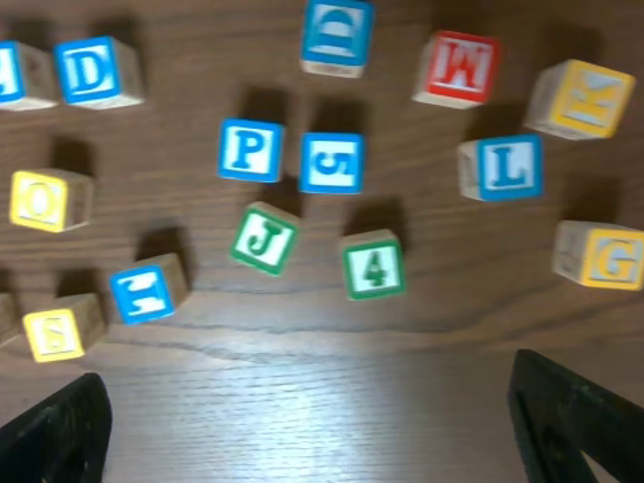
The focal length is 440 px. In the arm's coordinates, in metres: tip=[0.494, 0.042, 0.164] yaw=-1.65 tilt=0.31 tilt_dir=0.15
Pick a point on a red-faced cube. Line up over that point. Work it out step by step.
Red-faced cube: pixel (462, 54)
Spot straight below the gripper: (316, 261)
Offset right in the picture ≈ 0.070 m
Offset up in the picture ≈ 0.108 m
Picture right, in the arm's axes = (cos(yaw), sin(yaw)) = (cos(-1.65), sin(-1.65)) = (-0.079, -0.997)
Picture up, in the arm's axes = (-sin(yaw), cos(yaw)) = (0.997, -0.079)
Move = offset right · picture right + offset up · picture up = 0.070 · (-0.079, -0.997) + 0.108 · (0.997, -0.079) = (0.102, -0.078) m
Target = tip + move = (0.494, 0.042) + (0.102, -0.078) = (0.596, -0.036) m
Length of the move = √(0.102² + (-0.078)²) = 0.128 m
Lined up to begin with (within 0.02 m)? 0.128 ≥ 0.02, so no
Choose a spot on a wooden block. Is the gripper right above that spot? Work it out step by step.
Wooden block: pixel (65, 328)
Spot straight below the gripper: (316, 261)
Offset right in the picture ≈ -0.144 m
Offset up in the picture ≈ -0.038 m
Picture right, in the arm's axes = (cos(yaw), sin(yaw)) = (cos(-1.65), sin(-1.65)) = (-0.079, -0.997)
Picture up, in the arm's axes = (-sin(yaw), cos(yaw)) = (0.997, -0.079)
Move = offset right · picture right + offset up · picture up = -0.144 · (-0.079, -0.997) + (-0.038) · (0.997, -0.079) = (-0.027, 0.147) m
Target = tip + move = (0.494, 0.042) + (-0.027, 0.147) = (0.467, 0.189) m
Length of the move = √((-0.027)² + 0.147²) = 0.149 m
Lined up (within 0.02 m)? 0.149 ≥ 0.02, so no
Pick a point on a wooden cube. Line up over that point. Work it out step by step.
Wooden cube: pixel (52, 192)
Spot straight below the gripper: (316, 261)
Offset right in the picture ≈ -0.144 m
Offset up in the picture ≈ 0.041 m
Picture right, in the arm's axes = (cos(yaw), sin(yaw)) = (cos(-1.65), sin(-1.65)) = (-0.079, -0.997)
Picture up, in the arm's axes = (-sin(yaw), cos(yaw)) = (0.997, -0.079)
Move = offset right · picture right + offset up · picture up = -0.144 · (-0.079, -0.997) + 0.041 · (0.997, -0.079) = (0.052, 0.140) m
Target = tip + move = (0.494, 0.042) + (0.052, 0.140) = (0.546, 0.182) m
Length of the move = √(0.052² + 0.140²) = 0.149 m
Lined up to begin with (within 0.02 m)? 0.149 ≥ 0.02, so no
